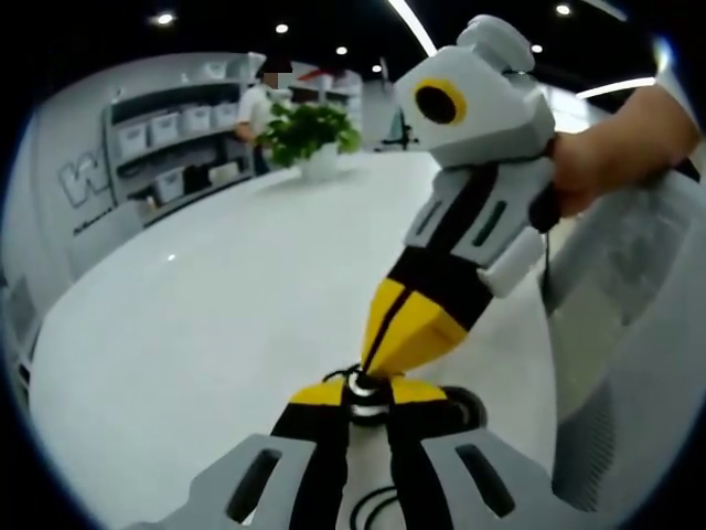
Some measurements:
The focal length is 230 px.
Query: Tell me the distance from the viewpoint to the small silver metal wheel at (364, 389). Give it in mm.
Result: 120mm
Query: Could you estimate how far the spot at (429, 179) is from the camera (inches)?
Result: 26.3in
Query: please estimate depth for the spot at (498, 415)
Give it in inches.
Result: 4.2in
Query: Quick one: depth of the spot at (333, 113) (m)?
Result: 0.630m
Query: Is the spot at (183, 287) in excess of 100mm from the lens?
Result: yep
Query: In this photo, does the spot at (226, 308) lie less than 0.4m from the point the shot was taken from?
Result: yep
